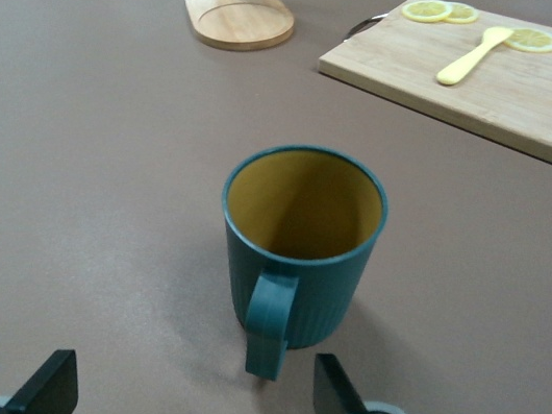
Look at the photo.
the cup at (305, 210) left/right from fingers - Right by 64 millimetres
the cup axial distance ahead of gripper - 100 millimetres
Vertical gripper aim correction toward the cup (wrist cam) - Up
